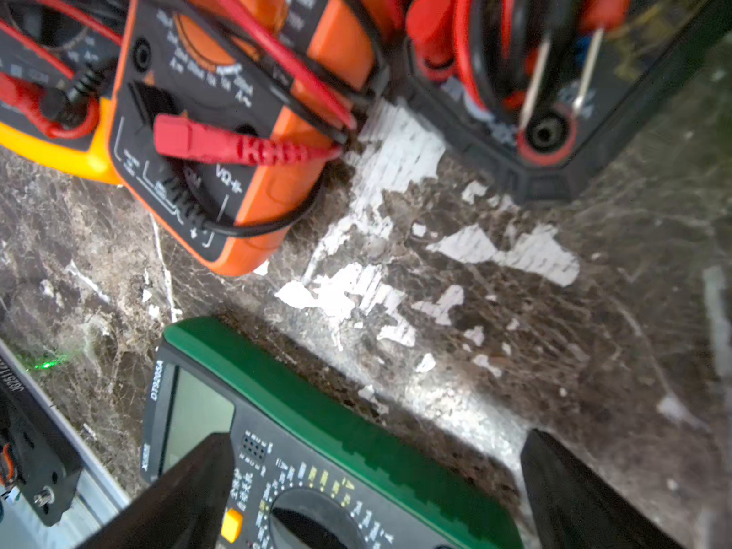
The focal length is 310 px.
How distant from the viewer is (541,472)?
8.5 cm

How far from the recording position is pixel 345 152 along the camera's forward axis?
124 millimetres

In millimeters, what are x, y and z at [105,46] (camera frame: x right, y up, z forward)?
(-92, 75, 112)

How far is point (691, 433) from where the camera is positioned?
92 millimetres

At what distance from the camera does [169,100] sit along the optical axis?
10.1 cm

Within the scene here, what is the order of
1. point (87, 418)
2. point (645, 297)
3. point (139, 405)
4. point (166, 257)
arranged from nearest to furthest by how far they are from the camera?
point (645, 297) < point (166, 257) < point (139, 405) < point (87, 418)

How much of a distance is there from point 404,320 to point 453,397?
34 mm

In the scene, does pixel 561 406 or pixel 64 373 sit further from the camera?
pixel 64 373

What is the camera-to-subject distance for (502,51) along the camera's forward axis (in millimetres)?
63

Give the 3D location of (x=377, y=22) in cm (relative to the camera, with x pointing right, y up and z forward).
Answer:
(0.3, 6.0, 7.9)

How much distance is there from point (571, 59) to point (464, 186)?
1.81 inches

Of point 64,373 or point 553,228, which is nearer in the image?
point 553,228

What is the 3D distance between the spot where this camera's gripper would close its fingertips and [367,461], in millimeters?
23

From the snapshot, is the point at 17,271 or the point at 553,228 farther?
the point at 17,271

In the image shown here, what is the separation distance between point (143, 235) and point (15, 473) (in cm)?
22.4

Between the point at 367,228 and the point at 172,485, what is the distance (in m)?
0.094

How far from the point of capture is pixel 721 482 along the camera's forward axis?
0.091m

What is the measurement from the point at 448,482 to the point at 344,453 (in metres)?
0.042

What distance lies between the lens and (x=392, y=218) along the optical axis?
0.120m

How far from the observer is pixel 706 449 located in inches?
3.58

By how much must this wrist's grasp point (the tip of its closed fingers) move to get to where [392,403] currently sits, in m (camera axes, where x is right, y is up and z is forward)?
(0.008, 0.000, 0.036)

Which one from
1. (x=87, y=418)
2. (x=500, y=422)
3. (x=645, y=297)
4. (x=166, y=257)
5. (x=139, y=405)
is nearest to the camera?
(x=645, y=297)

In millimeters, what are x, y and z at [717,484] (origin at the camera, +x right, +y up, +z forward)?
(109, -61, 91)

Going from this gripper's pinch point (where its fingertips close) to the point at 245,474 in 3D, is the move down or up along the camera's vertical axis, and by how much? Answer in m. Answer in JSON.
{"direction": "down", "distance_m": 0.028}

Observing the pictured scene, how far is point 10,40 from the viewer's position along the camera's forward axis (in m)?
0.116

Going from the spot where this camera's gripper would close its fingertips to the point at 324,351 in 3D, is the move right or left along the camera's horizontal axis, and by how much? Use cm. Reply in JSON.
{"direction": "left", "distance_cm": 2.2}
